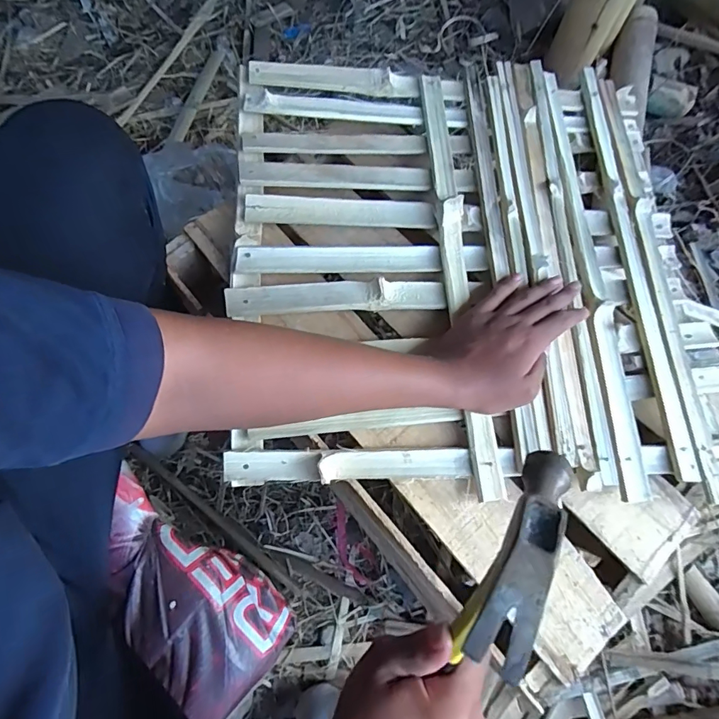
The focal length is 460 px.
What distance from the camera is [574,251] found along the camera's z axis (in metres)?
0.52

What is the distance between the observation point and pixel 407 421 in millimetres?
465

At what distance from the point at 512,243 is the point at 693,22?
942 millimetres

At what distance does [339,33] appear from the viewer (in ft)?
3.33

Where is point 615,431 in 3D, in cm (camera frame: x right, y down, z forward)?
(24.7, 7.0, 46.1)

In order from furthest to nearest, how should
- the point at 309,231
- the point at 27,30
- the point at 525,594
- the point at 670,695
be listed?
the point at 27,30, the point at 670,695, the point at 309,231, the point at 525,594

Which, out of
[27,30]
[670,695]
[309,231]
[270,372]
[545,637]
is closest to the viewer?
[270,372]

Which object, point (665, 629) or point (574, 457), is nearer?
point (574, 457)

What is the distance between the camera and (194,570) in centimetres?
50.6

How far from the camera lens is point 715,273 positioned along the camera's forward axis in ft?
2.97

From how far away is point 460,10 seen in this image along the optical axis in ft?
3.51

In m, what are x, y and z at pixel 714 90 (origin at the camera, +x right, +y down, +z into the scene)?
(0.737, -0.564, 0.984)

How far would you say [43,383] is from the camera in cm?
21.9

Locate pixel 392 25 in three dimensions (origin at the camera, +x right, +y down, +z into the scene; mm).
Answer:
(70, -762, 1023)

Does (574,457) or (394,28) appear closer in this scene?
(574,457)

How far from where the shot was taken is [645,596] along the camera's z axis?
0.73 m

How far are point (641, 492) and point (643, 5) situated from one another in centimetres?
102.1

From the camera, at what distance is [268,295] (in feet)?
1.57

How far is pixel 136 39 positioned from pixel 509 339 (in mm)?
1094

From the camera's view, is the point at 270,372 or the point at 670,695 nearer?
the point at 270,372

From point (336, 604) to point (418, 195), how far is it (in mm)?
621

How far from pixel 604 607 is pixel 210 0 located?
1305mm

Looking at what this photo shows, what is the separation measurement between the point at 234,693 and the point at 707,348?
62.3 centimetres
